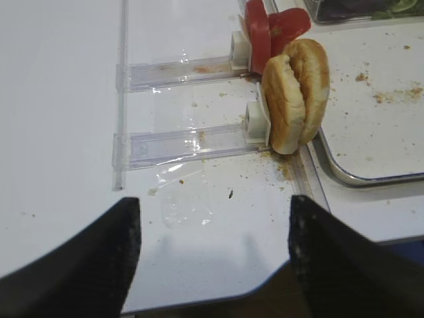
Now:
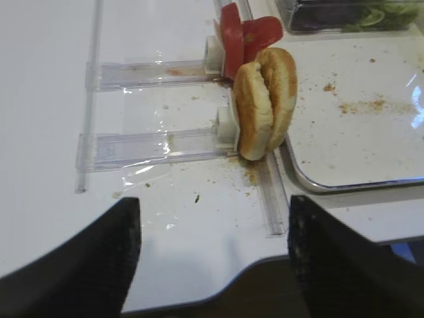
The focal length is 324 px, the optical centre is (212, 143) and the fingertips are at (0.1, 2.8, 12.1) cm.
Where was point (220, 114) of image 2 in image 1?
[250, 109]
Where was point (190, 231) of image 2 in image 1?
[225, 226]
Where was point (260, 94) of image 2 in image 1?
[291, 87]
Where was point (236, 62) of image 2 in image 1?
[263, 56]
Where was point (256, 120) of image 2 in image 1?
[288, 113]
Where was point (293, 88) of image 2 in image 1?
[325, 79]
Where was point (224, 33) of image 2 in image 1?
[250, 27]
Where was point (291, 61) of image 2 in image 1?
[322, 51]
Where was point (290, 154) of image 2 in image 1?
[324, 147]
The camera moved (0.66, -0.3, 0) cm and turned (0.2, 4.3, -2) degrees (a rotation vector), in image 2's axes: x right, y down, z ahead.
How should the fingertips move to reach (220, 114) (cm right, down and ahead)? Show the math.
Same point in image 1: (250, 109)
Lens distortion: small
Without the rotation = (250, 109) rotated by (-0.2, -4.3, 2) degrees = (227, 111)
Shift in x = 227 - 220 = 7 px, too small to triangulate
Depth by eye ≈ 29.8 cm
Right of the camera = (x - centre x) × depth / focal length = (220 - 212) × 29.8 / 324 = 0.7 cm
Down from the camera = (y - centre y) × depth / focal length = (114 - 143) × 29.8 / 324 = -2.7 cm
From the fingertips = (right, down, depth) - fingertips = (0.7, -2.7, 29.8) - (0.1, 2.8, 12.1) = (0.6, -5.5, 17.7) cm
Would closing now pinch that exact spot? no
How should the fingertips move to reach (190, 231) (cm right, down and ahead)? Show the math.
Same point in image 1: (225, 226)
Lens distortion: small
Without the rotation = (225, 226) rotated by (-0.2, -4.3, 2) degrees = (198, 227)
Shift in x = 198 - 190 = 8 px, too small to triangulate
Depth by eye ≈ 28.3 cm
Right of the camera = (x - centre x) × depth / focal length = (190 - 212) × 28.3 / 324 = -1.9 cm
Down from the camera = (y - centre y) × depth / focal length = (231 - 143) × 28.3 / 324 = 7.7 cm
From the fingertips = (right, down, depth) - fingertips = (-1.9, 7.7, 28.3) - (0.1, 2.8, 12.1) = (-2.0, 4.9, 16.2) cm
Would closing now pinch that exact spot? no
